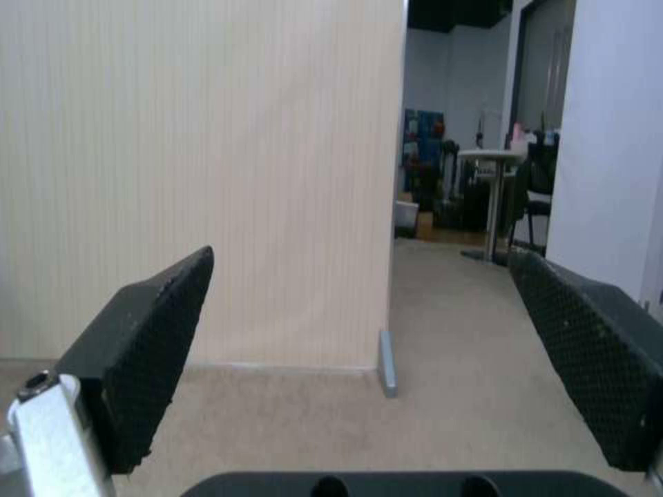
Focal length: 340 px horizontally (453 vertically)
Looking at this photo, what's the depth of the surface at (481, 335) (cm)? 144.3 cm
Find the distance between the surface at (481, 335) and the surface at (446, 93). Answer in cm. 512.7 cm
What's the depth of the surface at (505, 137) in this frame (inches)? 180.3 in
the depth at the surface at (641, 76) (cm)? 122.8 cm
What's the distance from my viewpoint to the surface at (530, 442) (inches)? 32.0 in
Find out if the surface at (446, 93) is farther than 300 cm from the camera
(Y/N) Y
